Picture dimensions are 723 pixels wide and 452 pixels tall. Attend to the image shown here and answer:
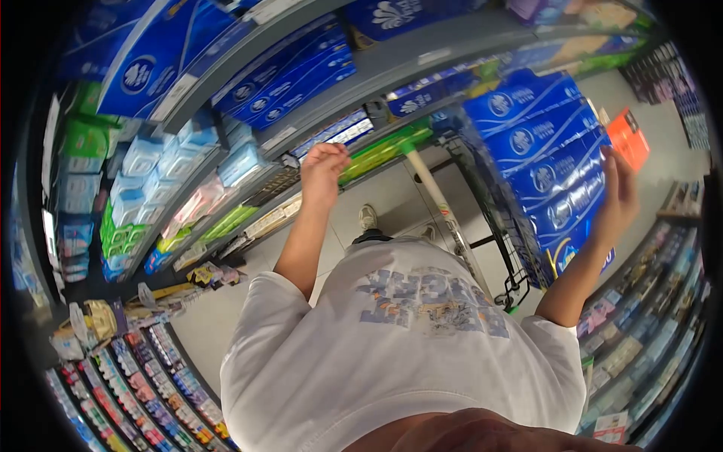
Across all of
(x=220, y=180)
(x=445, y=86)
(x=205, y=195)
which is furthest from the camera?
(x=445, y=86)

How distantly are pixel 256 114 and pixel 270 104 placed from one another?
0.043 meters

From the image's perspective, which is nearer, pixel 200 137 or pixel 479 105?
pixel 479 105

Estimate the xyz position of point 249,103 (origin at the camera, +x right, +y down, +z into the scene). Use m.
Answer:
(-0.273, -0.290, 0.430)

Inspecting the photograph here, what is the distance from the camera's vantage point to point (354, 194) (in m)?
1.460

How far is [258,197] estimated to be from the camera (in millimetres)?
948

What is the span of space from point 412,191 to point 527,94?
1101mm

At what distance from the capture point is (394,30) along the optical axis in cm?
46.5

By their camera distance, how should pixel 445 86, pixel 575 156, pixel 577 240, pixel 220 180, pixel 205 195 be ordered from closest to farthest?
pixel 575 156 → pixel 577 240 → pixel 205 195 → pixel 220 180 → pixel 445 86

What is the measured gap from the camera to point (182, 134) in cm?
34.1

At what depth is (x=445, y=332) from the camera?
0.235m

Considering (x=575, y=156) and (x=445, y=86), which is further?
(x=445, y=86)

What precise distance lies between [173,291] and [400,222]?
4.555ft

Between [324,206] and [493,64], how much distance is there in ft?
2.784

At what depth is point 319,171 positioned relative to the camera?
0.358m

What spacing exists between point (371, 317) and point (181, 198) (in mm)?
615

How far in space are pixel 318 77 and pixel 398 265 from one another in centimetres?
47.4

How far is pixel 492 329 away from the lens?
9.07 inches

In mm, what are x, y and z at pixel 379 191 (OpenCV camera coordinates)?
(78, -230, 1442)

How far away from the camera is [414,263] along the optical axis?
370mm

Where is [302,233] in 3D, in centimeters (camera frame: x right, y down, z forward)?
(-10.4, 0.7, 36.4)

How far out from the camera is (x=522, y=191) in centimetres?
32.9
